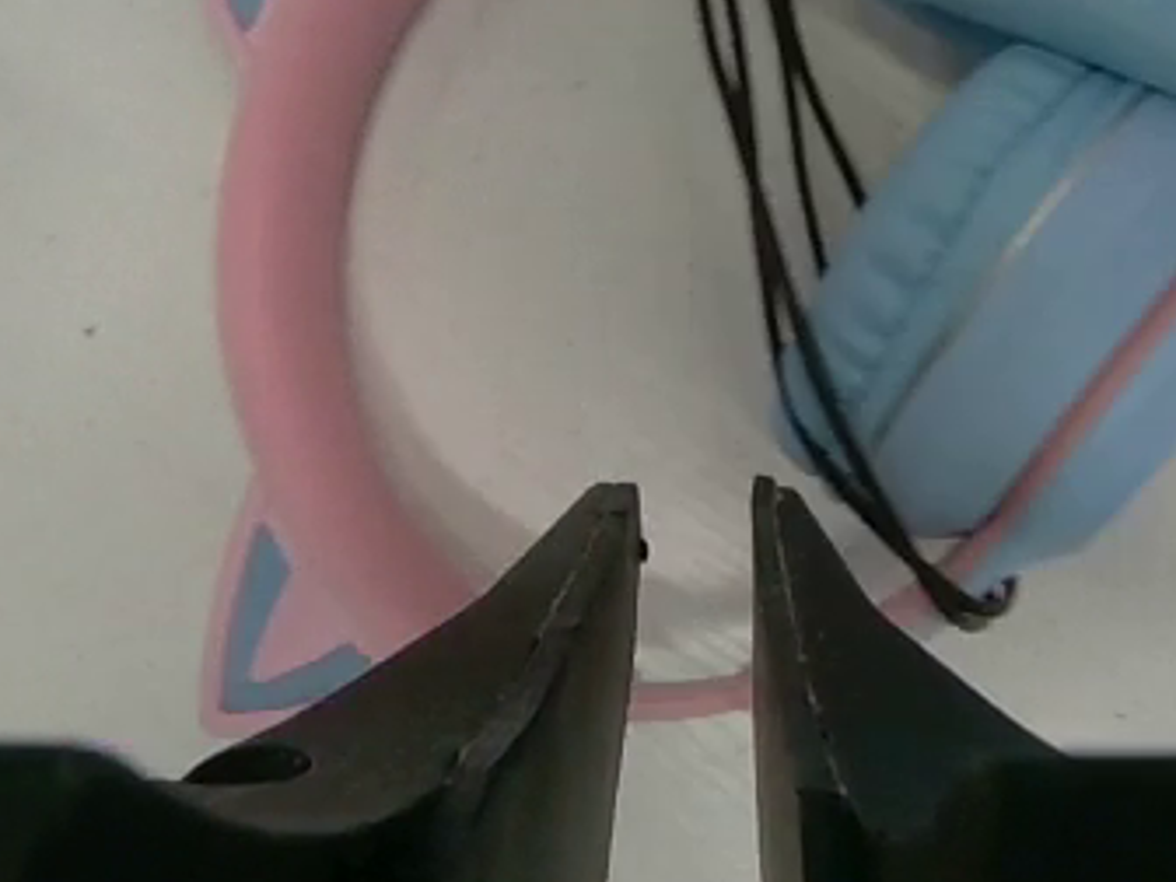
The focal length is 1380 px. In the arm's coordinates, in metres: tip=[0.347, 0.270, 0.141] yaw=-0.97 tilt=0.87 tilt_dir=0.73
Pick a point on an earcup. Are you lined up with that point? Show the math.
Earcup: pixel (1055, 278)
Going straight down, the gripper lands at: (775, 461)
Gap right in the image ~ 0.041 m
Gap up in the image ~ 0.028 m
Image right, in the arm's axes = (cos(yaw), sin(yaw)) = (cos(-0.97), sin(-0.97)) = (0.565, -0.825)
Image up, in the arm's axes = (-sin(yaw), cos(yaw)) = (0.825, 0.565)
Move = gap right * image right + gap up * image up = 0.041 * (0.565, -0.825) + 0.028 * (0.825, 0.565) = (0.046, -0.018) m
Target = tip + move = (0.347, 0.270) + (0.046, -0.018) = (0.393, 0.252) m
Length of the move = sqrt(0.046**2 + (-0.018)**2) = 0.049 m
Lined up (within 0.02 m)? 0.049 >= 0.02, so no
